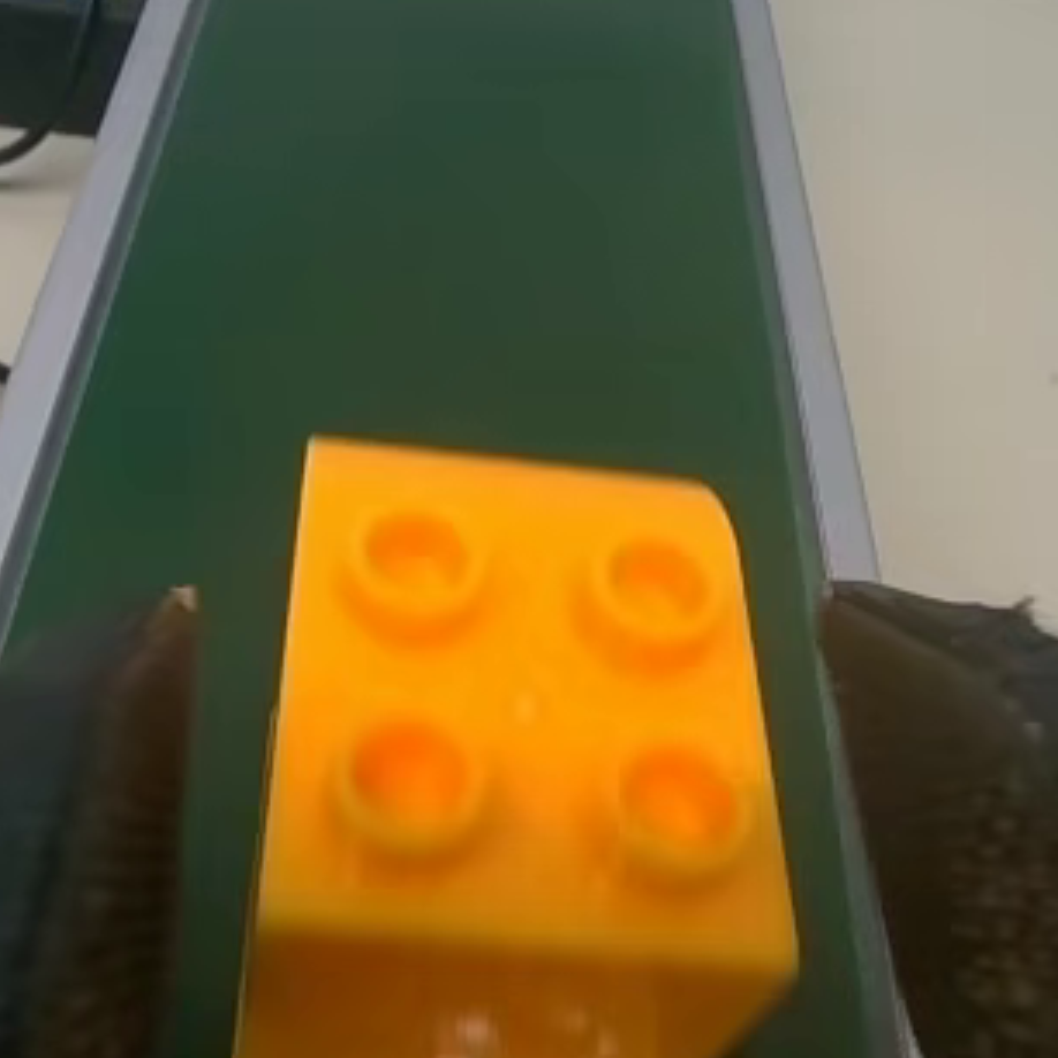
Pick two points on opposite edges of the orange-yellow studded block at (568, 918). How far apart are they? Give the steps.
True size ≈ 3.3 cm
Edges: (253, 880), (795, 946)
Size in pixels = sqrt((795 - 253)^2 + (946 - 880)^2) = 546 px
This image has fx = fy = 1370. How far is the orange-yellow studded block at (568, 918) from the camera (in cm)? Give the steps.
Depth = focal length * true size / size in pixels = 1370 * 3.3 / 546 = 8.3 cm
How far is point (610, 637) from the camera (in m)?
0.10
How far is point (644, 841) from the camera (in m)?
0.09
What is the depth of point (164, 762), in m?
0.10
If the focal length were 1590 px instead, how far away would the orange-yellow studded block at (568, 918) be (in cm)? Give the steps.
Depth = focal length * true size / size in pixels = 1590 * 3.3 / 546 = 9.6 cm
